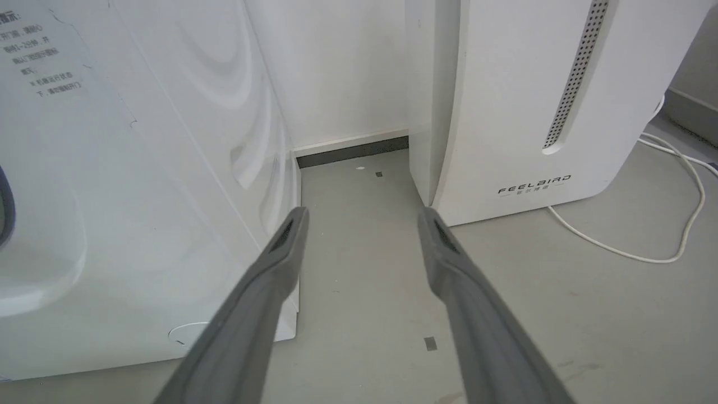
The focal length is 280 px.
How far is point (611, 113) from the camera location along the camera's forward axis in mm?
426

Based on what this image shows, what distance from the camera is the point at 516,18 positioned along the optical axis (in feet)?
1.02

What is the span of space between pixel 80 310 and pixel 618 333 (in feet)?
2.48

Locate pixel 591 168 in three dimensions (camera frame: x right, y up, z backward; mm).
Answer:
(440, 60, -512)

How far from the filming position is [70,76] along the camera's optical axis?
0.523 ft

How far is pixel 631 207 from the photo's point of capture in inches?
22.29

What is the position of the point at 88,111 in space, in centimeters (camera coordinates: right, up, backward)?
(-17.8, 5.8, -17.5)

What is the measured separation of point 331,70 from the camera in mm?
667

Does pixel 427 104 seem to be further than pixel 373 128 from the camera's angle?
No

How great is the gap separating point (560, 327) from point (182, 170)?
563 millimetres

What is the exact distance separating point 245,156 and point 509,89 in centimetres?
37.7

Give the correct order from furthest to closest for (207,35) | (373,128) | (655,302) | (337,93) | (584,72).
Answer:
1. (373,128)
2. (337,93)
3. (655,302)
4. (584,72)
5. (207,35)

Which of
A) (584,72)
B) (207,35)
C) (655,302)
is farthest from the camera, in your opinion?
(655,302)

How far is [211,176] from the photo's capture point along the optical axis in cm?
27.9

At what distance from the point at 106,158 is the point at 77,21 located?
91 mm

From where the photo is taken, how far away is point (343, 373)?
43.2 cm

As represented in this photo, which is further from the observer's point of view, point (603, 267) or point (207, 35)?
point (603, 267)

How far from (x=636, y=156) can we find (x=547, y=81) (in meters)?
0.54

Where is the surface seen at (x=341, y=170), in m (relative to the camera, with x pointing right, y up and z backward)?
(-0.051, 0.084, -0.808)

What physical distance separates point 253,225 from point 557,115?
18.65 inches

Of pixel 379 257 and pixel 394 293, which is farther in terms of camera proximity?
pixel 379 257

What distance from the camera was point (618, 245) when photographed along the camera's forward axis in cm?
51.3

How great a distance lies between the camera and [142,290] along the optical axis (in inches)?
12.26
